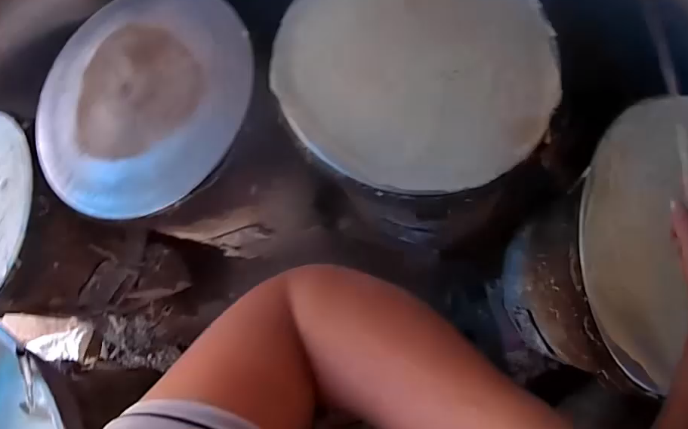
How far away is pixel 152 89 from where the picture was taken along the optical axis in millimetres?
591

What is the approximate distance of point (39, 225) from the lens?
2.104 ft

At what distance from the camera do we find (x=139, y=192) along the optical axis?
577 mm

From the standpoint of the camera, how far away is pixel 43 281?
70.0cm

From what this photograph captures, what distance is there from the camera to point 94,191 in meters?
0.582

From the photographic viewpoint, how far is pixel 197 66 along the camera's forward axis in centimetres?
58.9

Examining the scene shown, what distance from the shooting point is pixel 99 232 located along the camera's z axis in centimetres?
77.4

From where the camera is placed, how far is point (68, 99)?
0.620 m

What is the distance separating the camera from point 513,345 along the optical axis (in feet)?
3.187
